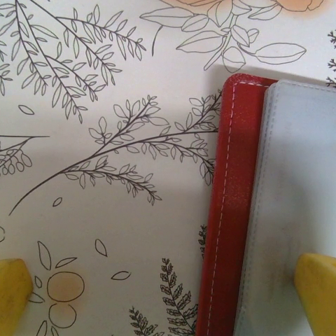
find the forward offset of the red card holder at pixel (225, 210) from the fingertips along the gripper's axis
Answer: I'd say 1.0 cm.
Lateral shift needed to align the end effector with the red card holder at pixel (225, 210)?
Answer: Approximately 2.3 cm right.
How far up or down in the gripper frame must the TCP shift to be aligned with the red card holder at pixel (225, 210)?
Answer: Roughly 1.7 cm up.
